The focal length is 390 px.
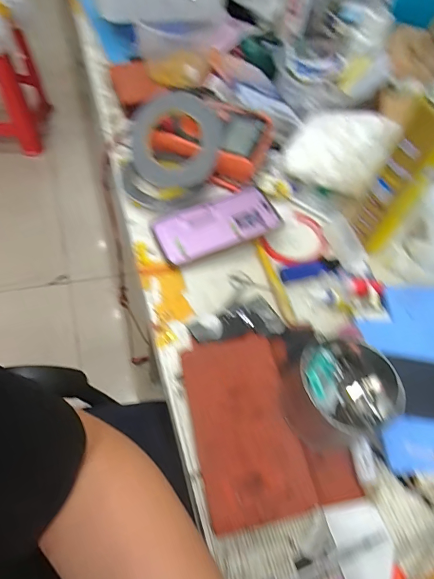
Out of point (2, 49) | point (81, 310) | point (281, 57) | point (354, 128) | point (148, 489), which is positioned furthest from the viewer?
point (2, 49)

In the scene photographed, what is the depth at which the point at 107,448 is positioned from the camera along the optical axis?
0.955 feet

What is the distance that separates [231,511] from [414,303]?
0.332 m

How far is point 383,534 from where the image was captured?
34.2 centimetres

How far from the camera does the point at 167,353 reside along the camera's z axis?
42.9 centimetres

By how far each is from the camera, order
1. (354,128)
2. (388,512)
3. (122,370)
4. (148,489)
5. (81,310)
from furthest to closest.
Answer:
(81,310), (122,370), (354,128), (388,512), (148,489)

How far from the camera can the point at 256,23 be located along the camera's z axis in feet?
2.806

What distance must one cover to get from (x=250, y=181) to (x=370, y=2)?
45.5 centimetres

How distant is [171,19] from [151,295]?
25.54 inches

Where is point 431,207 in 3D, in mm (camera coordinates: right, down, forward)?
(285, -105, 539)

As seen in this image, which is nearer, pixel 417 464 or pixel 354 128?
pixel 417 464

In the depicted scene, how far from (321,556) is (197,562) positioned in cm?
14.8

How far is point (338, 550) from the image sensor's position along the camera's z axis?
32.8 centimetres

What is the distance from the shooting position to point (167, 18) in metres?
0.846

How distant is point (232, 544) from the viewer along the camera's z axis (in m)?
0.327

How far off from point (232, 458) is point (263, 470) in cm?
3.0

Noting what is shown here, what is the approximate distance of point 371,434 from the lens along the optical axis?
15.36 inches

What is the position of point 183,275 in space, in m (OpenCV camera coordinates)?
(-0.043, -0.015, 0.494)

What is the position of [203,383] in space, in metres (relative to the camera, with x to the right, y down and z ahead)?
(-0.013, 0.095, 0.381)

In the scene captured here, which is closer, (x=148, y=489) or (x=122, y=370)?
(x=148, y=489)

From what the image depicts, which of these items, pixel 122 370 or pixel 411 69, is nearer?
pixel 411 69

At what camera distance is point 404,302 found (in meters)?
0.483

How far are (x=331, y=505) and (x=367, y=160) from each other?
46.9 cm
